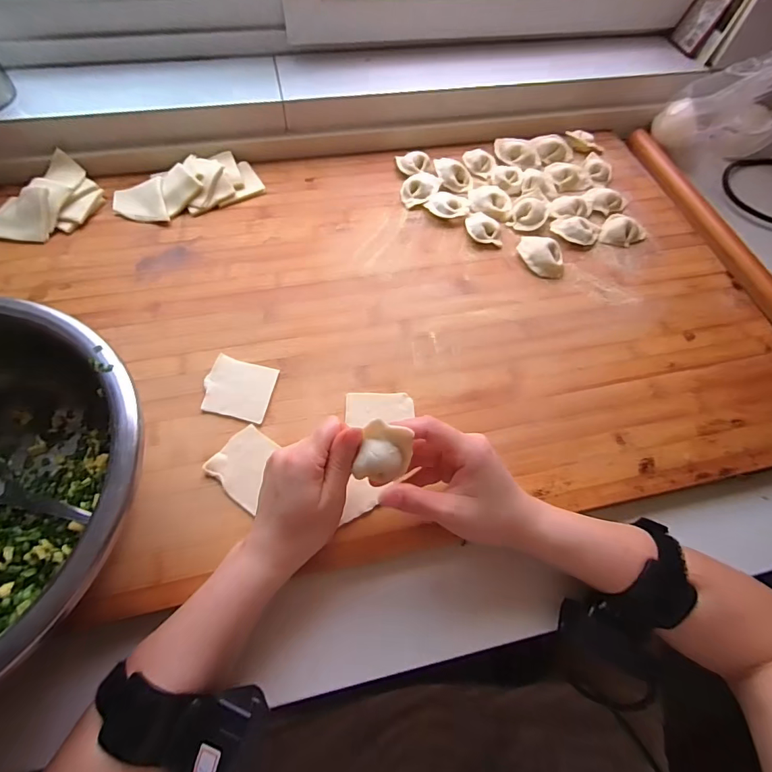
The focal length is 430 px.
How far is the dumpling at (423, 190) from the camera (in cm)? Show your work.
Edges: (404, 206), (438, 177)
Actual size ~ 5.3 cm
Size in pixels = sqrt((438 - 404)**2 + (206 - 177)**2) = 45 px
Distance from the camera = focal length * actual size / size in pixels = 430 * 5.3 / 45 = 50.6 cm
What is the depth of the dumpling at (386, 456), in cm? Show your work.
Edges: (392, 425), (375, 486)
Actual size ~ 4.5 cm
Size in pixels = sqrt((392 - 375)**2 + (486 - 425)**2) = 63 px
Distance from the camera = focal length * actual size / size in pixels = 430 * 4.5 / 63 = 30.7 cm
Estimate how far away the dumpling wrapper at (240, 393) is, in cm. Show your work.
Edges: (203, 380), (270, 399)
Actual size ~ 6.3 cm
Size in pixels = sqrt((270 - 203)**2 + (399 - 380)**2) = 70 px
Distance from the camera = focal length * actual size / size in pixels = 430 * 6.3 / 70 = 38.7 cm
